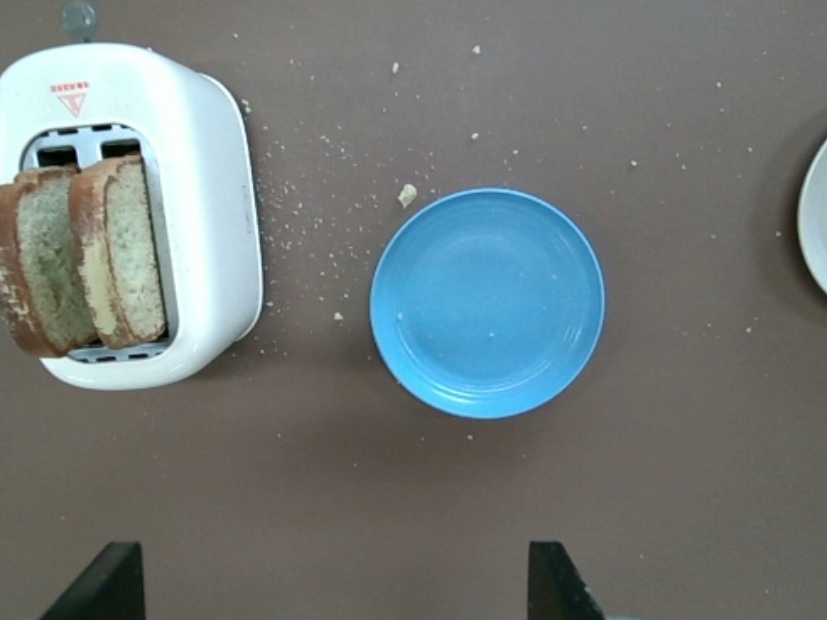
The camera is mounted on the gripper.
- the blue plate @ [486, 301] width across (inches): 8
